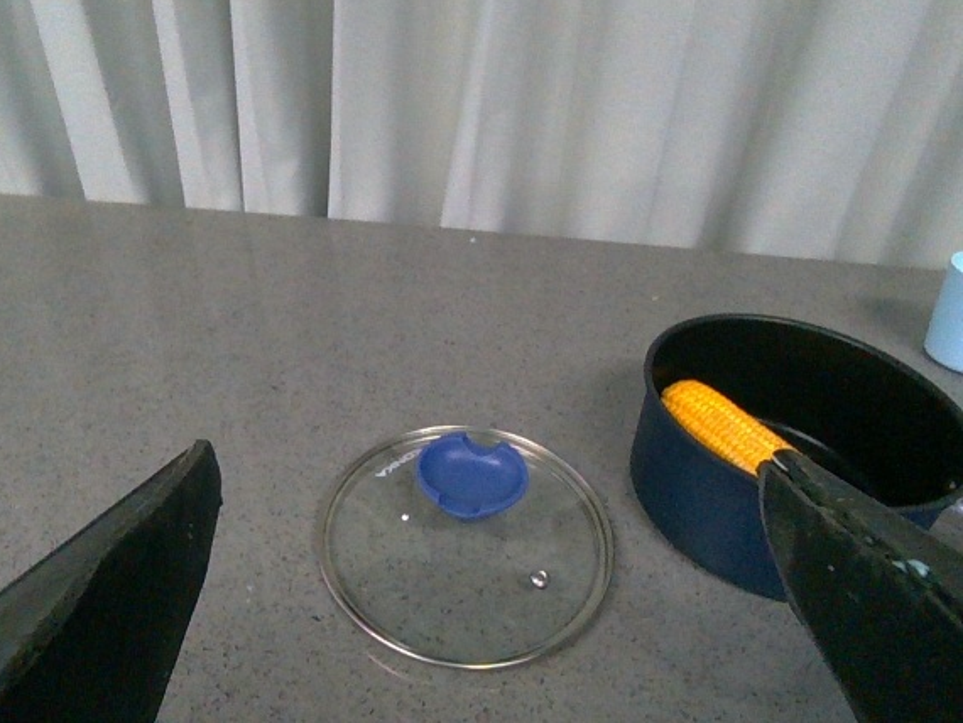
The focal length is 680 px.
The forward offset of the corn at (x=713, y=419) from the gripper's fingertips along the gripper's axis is 23.9 cm.
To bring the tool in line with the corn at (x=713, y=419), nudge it right.
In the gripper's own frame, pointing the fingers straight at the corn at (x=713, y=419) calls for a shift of 16.5 cm to the right and 17.7 cm down.
